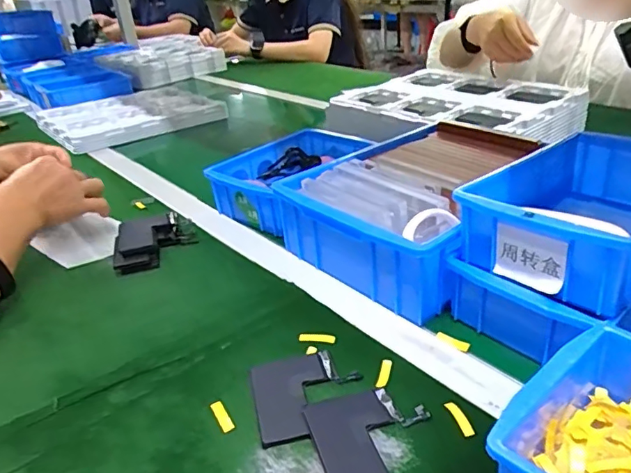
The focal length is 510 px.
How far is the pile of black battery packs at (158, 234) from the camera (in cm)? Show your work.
Edges: (112, 259), (198, 241)
Physical size ≈ 10.1 cm
Size in the image = √((198 − 112)² + (259 − 241)²) = 88 px
Distance from the camera = focal length × physical size ÷ size in the image = 510 × 10.1 ÷ 88 = 58.5 cm
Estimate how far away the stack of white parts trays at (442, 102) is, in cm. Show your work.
Edges: (329, 103), (588, 109)
Physical size ≈ 42.7 cm
Size in the image = √((588 − 329)² + (109 − 103)²) = 259 px
Distance from the camera = focal length × physical size ÷ size in the image = 510 × 42.7 ÷ 259 = 84.1 cm
